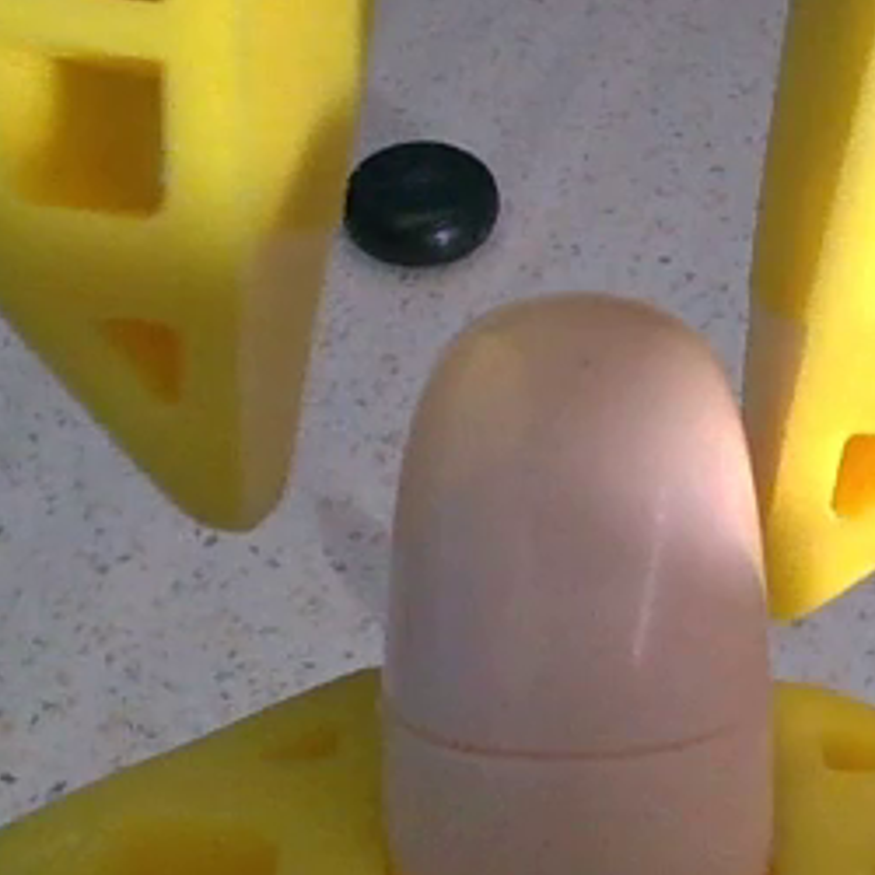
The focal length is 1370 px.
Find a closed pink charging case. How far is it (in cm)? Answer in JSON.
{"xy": [572, 512], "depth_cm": 6.4}
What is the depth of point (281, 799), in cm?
7.0
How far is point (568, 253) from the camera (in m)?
0.42
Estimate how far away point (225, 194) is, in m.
0.08
